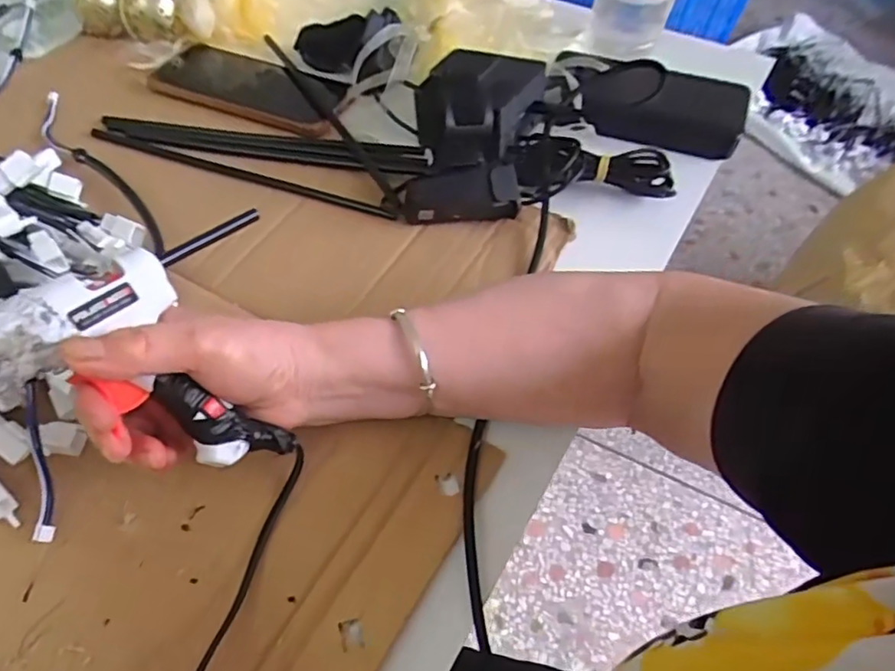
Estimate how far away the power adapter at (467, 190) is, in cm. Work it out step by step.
Edges: (403, 199), (519, 190)
True span ≈ 8.0 cm
Span in the image = √((519 - 403)² + (199 - 190)²) = 116 px
Focal length ≈ 590 px
Depth = focal length × true span / span in the image = 590 × 8.0 / 116 = 40.7 cm
